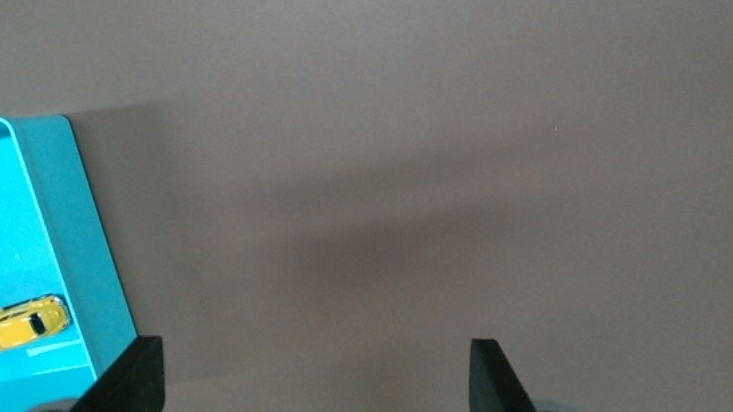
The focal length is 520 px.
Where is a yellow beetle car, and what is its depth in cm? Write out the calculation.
Position in the image: (16, 325)
Opposite edges: (17, 304), (30, 343)
Size in pixels = sqrt((30 - 17)^2 + (343 - 304)^2) = 41 px
Physical size: about 4.7 cm
Depth = focal length * physical size / size in pixels = 520 * 4.7 / 41 = 59.6 cm
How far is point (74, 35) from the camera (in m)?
0.55
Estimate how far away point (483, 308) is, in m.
0.59
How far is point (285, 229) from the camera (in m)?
0.58
